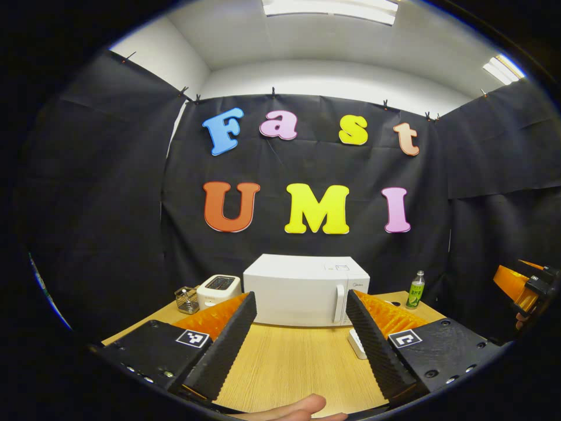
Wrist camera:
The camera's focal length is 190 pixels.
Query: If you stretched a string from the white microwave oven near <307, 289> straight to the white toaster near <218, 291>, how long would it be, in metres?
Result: about 0.288 metres
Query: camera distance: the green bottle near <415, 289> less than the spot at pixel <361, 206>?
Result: yes
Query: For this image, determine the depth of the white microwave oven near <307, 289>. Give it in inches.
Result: about 19.9 inches
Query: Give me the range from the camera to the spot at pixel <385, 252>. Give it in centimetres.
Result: about 85.9 centimetres
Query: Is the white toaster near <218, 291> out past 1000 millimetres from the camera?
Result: no
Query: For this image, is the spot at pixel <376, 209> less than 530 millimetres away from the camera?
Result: no
